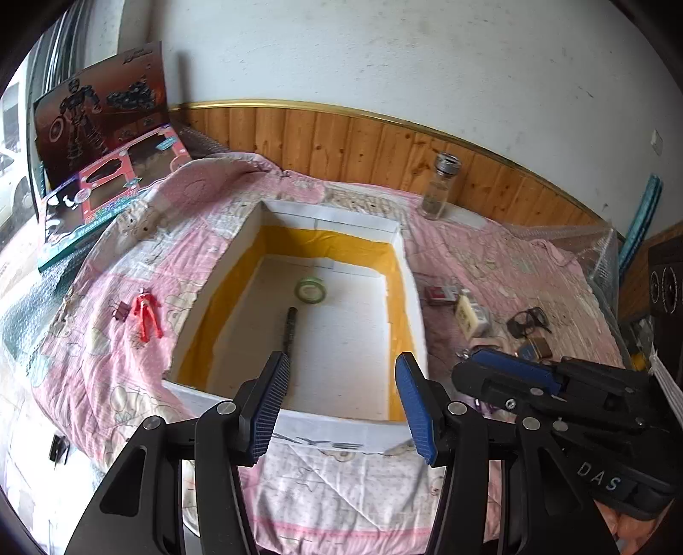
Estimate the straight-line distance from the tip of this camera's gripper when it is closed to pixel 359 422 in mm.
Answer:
83

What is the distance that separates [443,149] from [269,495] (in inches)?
32.32

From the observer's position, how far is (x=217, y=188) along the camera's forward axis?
0.596 meters

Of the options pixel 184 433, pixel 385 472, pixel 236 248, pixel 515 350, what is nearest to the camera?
pixel 184 433

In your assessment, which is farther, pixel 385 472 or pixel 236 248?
pixel 236 248

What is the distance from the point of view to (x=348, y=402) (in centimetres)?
30.6

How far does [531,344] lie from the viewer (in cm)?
36.1

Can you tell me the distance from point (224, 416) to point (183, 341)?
0.175 m

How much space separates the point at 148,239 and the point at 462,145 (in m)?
0.825

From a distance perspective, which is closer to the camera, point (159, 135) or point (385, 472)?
point (385, 472)

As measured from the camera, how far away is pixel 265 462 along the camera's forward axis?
236 millimetres

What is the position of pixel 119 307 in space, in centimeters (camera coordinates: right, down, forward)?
(-36.4, 2.9, 31.7)

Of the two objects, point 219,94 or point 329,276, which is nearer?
point 329,276

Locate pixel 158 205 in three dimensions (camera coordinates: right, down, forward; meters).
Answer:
(-0.400, -0.183, 0.452)

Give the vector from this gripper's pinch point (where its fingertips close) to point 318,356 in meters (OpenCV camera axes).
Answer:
(-0.031, 0.055, 0.214)

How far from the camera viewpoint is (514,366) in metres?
0.122

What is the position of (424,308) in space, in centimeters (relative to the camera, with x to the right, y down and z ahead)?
(14.5, 3.4, 43.7)

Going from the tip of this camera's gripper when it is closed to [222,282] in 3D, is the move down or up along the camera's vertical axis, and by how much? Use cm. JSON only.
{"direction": "up", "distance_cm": 4.3}

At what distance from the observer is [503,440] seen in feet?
0.204

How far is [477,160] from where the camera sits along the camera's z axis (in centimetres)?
61.8

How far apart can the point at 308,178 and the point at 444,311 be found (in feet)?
1.789

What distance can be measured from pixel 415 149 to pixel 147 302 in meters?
0.725

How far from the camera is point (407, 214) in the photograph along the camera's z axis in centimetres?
67.7

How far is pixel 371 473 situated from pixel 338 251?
1.109 feet

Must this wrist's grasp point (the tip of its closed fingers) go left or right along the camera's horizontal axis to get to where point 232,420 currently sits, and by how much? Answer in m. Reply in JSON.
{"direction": "left", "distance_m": 0.035}

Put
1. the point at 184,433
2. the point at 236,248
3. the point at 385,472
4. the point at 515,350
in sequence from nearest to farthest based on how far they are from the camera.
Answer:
the point at 184,433 < the point at 385,472 < the point at 236,248 < the point at 515,350

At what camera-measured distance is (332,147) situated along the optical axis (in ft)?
2.192
